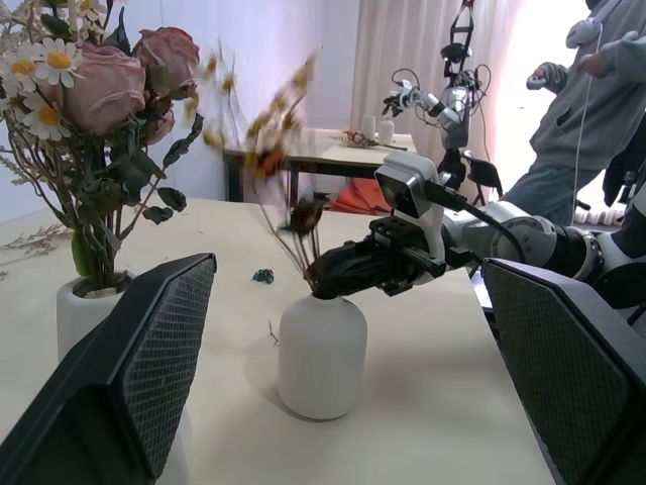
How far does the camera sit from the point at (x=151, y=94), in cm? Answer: About 21.3 centimeters from the camera.
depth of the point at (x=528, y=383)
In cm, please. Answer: Estimated at 8.0 centimeters.
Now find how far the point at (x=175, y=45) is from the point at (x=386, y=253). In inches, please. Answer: Roughly 8.1 inches in a straight line.
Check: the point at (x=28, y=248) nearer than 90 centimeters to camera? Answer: yes
